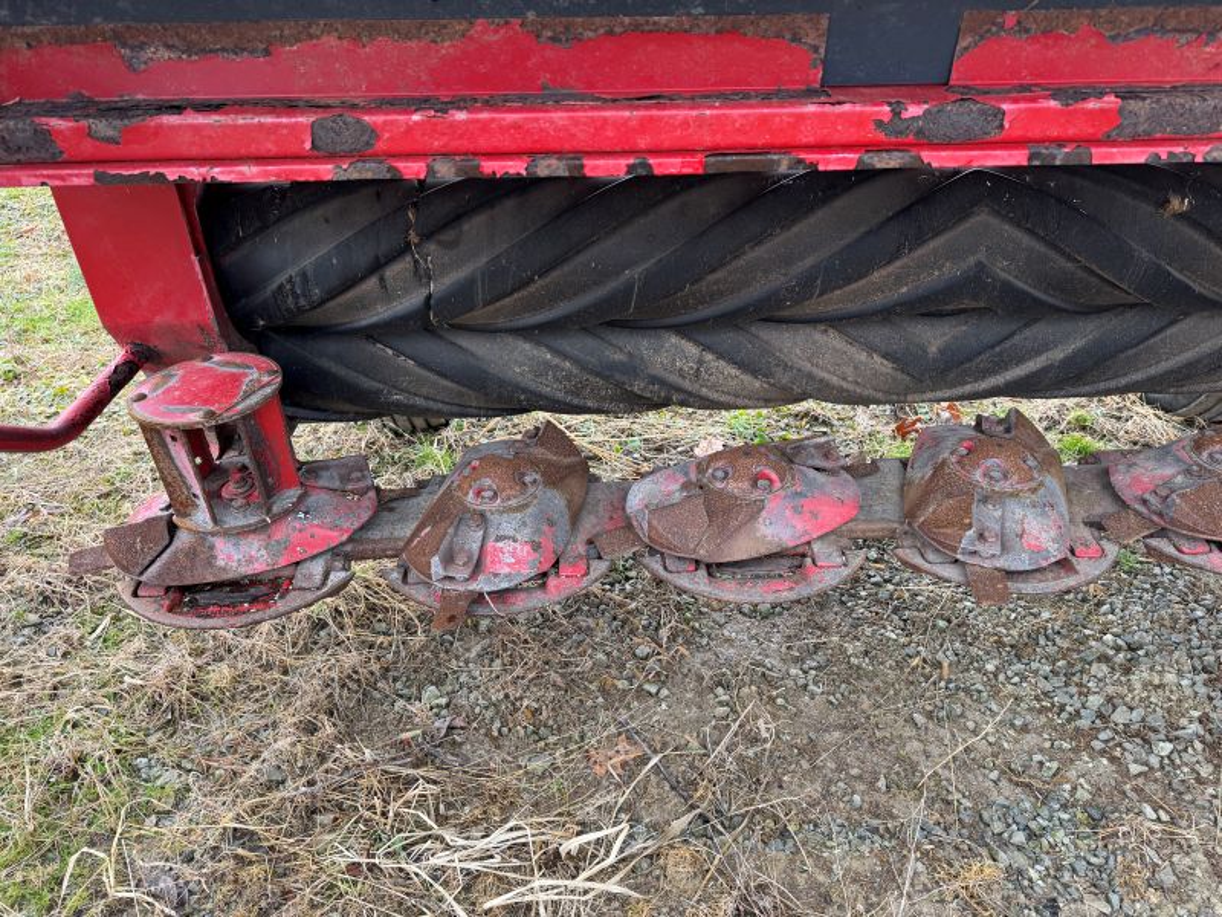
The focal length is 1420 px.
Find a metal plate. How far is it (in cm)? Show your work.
Position in the image: (239, 595)
Edge pixels: (129, 607), (352, 576)
Size in pixels = √((352 − 129)² + (607 − 576)²) = 225 px
Actual size ≈ 43.0 cm
Distance = focal length × actual size / size in pixels = 1420 × 43.0 / 225 = 271.4 cm
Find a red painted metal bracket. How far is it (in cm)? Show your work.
Position in the image: (147, 269)
Edge pixels: (92, 187), (206, 355)
Size in pixels = √((206 − 92)² + (355 − 187)²) = 203 px
Actual size ≈ 34.4 cm
Distance = focal length × actual size / size in pixels = 1420 × 34.4 / 203 = 240.6 cm
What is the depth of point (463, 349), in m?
2.663
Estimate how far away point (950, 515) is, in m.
2.754
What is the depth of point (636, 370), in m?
2.682
